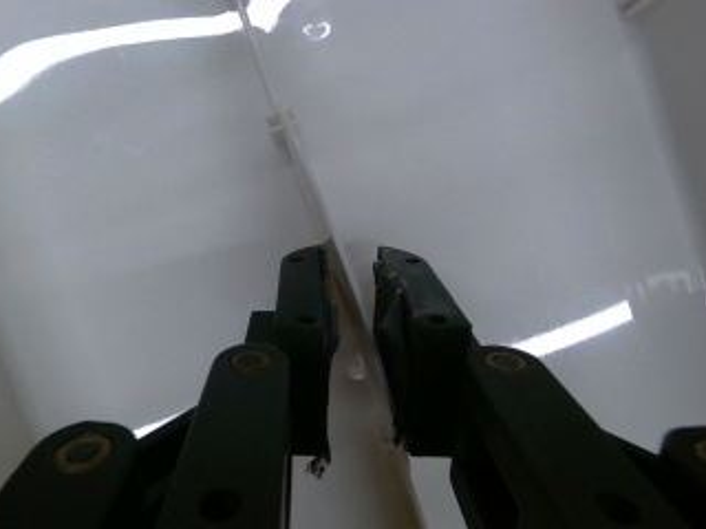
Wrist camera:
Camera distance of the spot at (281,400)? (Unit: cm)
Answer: 6.7 centimetres from the camera.
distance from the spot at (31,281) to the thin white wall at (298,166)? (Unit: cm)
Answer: roughly 11.3 centimetres
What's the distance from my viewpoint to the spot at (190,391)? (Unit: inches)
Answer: Its depth is about 7.2 inches.
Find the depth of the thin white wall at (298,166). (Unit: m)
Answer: 0.179 metres.
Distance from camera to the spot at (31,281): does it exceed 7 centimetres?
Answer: Yes
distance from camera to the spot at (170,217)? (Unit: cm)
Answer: The camera is 17.8 centimetres from the spot at (170,217).
